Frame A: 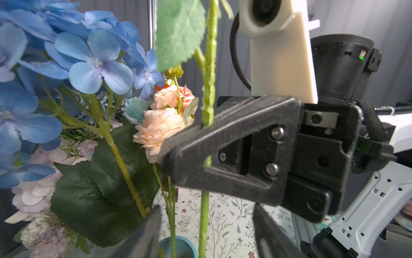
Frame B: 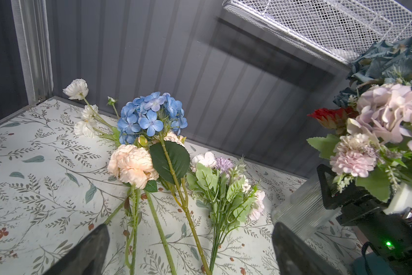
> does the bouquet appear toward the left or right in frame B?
right
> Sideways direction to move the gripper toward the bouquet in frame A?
left
